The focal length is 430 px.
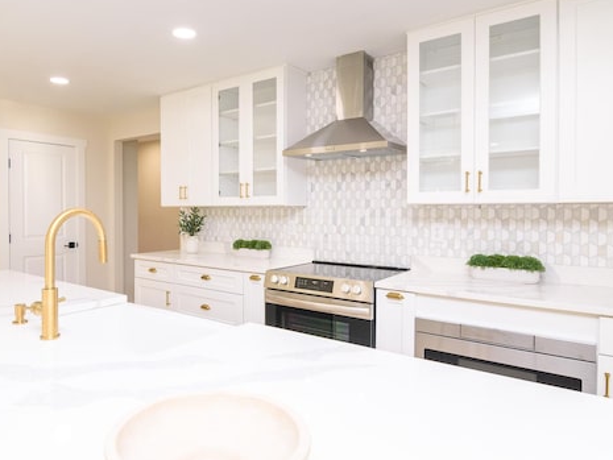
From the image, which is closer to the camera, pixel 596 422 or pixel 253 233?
pixel 596 422

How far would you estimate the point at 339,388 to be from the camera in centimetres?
93

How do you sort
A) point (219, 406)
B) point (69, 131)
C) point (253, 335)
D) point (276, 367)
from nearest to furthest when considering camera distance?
point (219, 406) < point (276, 367) < point (253, 335) < point (69, 131)

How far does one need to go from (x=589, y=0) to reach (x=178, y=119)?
2870mm

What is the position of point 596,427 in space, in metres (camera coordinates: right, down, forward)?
(0.49, 0.34, 0.81)

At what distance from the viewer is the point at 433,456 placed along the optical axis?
693 mm

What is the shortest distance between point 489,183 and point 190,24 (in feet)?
6.12

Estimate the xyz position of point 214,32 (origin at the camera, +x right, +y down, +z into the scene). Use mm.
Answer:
(-548, -1168, 2499)

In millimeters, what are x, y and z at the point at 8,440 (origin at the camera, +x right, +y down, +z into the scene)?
(-491, 348, 676)

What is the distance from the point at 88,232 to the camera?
458 cm

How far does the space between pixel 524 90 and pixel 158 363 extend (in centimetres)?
222

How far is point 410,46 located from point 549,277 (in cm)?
151

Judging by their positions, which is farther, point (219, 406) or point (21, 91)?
point (21, 91)

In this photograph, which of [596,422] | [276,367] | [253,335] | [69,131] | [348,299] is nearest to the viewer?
[596,422]

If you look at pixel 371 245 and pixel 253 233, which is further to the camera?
pixel 253 233

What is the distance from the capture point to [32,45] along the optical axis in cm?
255

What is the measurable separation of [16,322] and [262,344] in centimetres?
82

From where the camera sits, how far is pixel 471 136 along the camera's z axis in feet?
7.98

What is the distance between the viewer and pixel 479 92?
7.86 ft

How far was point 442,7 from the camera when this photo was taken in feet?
7.55

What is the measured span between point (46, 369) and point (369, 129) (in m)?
2.24

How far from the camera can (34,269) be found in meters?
4.13

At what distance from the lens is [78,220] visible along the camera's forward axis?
443 centimetres
